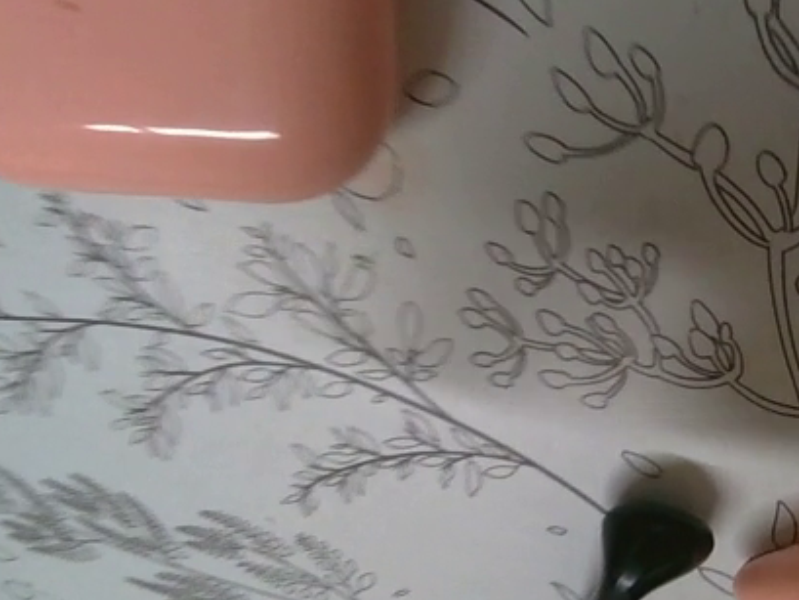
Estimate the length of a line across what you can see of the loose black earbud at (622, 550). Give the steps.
Actual span ≈ 1.3 cm
Edge pixels: (602, 523), (653, 591)
Span in pixels = √((653 − 602)² + (591 − 523)²) = 85 px
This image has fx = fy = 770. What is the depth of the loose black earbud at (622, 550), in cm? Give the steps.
Depth = focal length × actual span ÷ span in pixels = 770 × 1.3 ÷ 85 = 11.8 cm
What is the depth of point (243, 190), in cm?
8.6
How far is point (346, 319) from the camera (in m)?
0.113
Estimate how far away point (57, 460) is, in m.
0.139
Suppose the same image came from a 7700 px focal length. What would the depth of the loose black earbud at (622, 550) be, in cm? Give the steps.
Depth = focal length × actual span ÷ span in pixels = 7700 × 1.3 ÷ 85 = 117.8 cm
